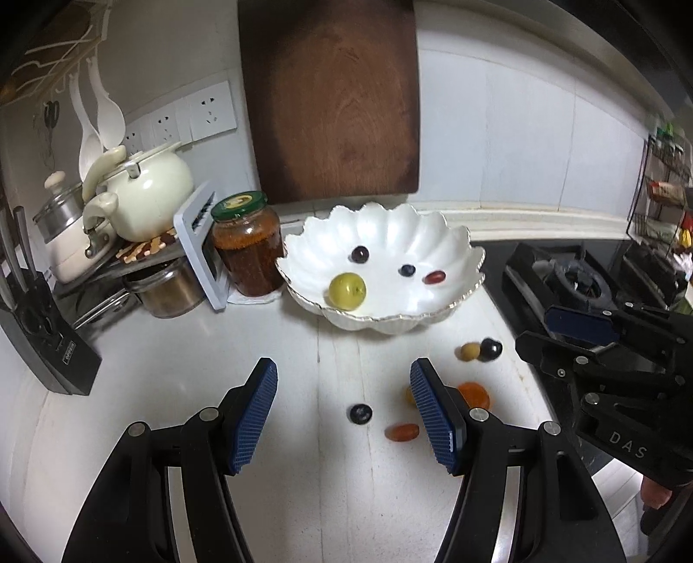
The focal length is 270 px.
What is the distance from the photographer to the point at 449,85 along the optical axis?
322 millimetres

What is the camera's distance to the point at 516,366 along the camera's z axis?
0.874ft

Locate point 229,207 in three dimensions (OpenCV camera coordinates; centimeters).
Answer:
(-15.4, -11.7, 32.3)

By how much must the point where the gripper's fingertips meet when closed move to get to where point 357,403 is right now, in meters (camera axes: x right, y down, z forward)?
(0.015, 0.079, 0.133)

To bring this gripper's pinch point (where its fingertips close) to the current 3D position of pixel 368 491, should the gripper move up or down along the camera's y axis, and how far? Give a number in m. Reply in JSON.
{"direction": "down", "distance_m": 0.142}

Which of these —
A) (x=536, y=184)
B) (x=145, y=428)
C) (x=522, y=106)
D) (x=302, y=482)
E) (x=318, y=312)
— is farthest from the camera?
(x=536, y=184)

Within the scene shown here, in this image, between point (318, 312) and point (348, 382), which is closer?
point (348, 382)

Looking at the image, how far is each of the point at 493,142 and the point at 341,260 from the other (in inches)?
14.70

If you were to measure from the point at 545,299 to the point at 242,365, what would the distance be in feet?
1.354

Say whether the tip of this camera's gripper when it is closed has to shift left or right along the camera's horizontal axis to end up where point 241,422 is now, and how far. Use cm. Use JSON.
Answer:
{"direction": "left", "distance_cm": 3.2}

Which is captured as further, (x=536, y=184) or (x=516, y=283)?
(x=536, y=184)

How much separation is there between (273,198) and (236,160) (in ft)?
0.330

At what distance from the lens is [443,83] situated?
0.320 metres

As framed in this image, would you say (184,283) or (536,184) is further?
(536,184)

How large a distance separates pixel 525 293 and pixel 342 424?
32.1cm

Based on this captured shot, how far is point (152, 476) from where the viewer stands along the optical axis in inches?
1.87

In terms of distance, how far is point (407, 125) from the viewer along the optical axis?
13.76 inches

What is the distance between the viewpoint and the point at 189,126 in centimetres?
33.2

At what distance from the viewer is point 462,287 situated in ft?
1.076

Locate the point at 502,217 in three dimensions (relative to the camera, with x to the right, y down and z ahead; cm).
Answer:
(34.1, -16.6, 48.4)

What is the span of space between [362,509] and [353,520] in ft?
0.044

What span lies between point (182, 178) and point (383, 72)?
34.0 centimetres

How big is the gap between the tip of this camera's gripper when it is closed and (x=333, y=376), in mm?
170

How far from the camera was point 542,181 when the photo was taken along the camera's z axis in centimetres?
43.6

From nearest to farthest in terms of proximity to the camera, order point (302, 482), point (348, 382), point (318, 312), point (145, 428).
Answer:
point (145, 428)
point (302, 482)
point (348, 382)
point (318, 312)

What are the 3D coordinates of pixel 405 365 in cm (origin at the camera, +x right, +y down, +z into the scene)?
(7.0, 8.2, 29.2)

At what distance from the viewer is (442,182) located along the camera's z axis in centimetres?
44.8
